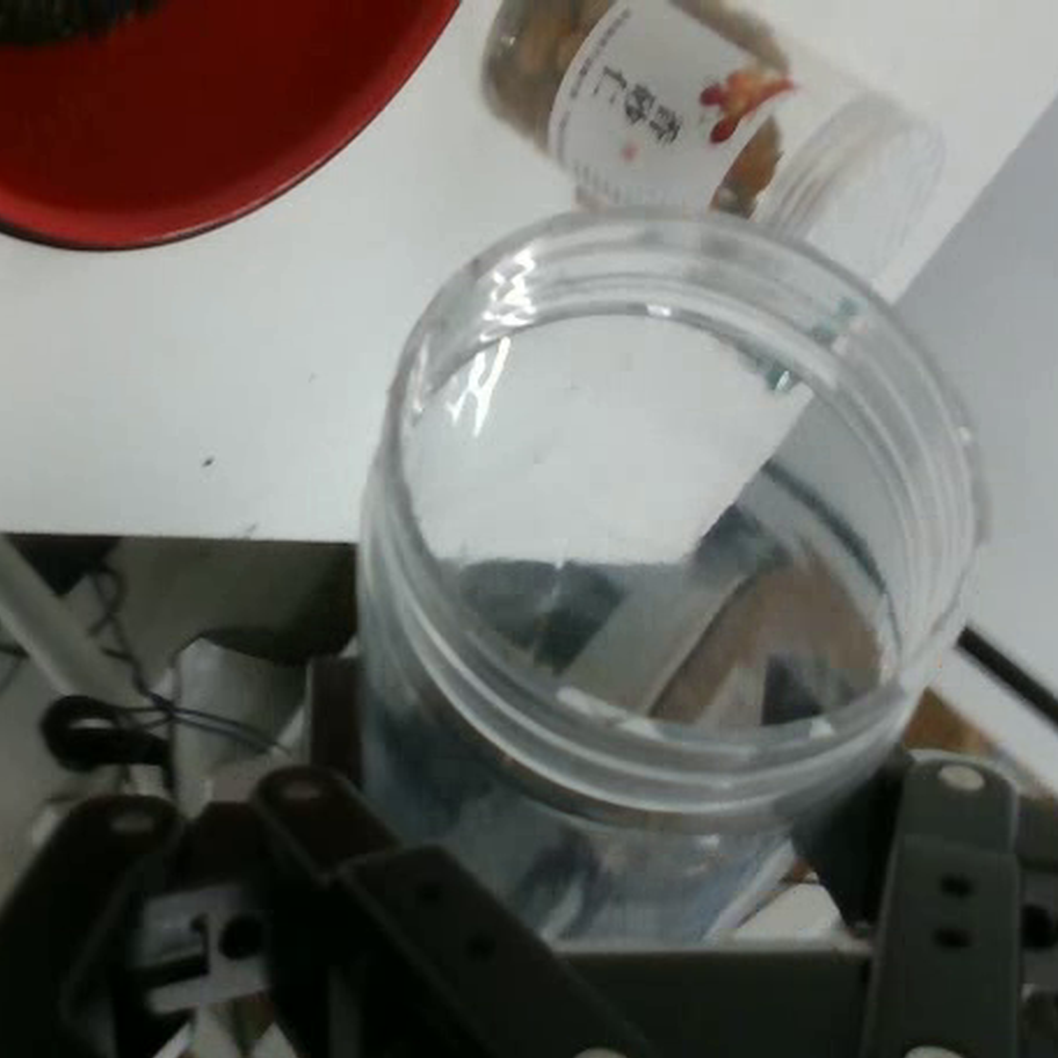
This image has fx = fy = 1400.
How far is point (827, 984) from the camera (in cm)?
11.4
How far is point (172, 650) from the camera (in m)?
1.569
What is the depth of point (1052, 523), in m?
1.061
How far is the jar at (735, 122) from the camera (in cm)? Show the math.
Actual size ≈ 13.1 cm
Endpoints: (484, 58), (939, 174)
Size in pixels = √((939 - 484)² + (174 - 58)²) = 470 px
Distance = focal length · actual size / size in pixels = 1400 · 13.1 / 470 = 39.0 cm
